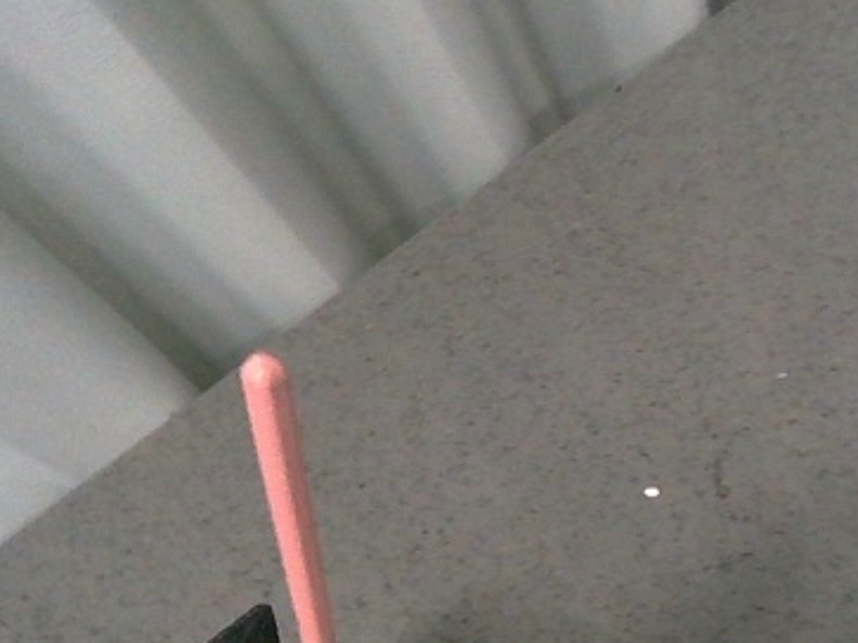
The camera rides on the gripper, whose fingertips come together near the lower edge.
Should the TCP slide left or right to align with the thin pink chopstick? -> left
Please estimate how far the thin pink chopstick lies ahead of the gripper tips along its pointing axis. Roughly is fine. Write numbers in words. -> eight centimetres
